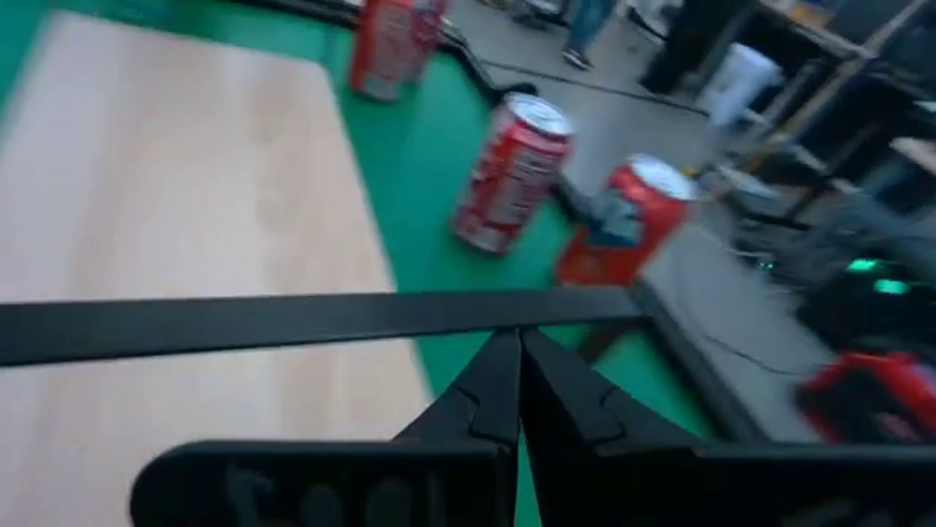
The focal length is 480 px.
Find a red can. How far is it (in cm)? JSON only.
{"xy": [528, 145], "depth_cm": 33.9}
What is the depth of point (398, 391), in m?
0.24
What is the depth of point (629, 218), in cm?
34.9
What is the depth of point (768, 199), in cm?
305.4
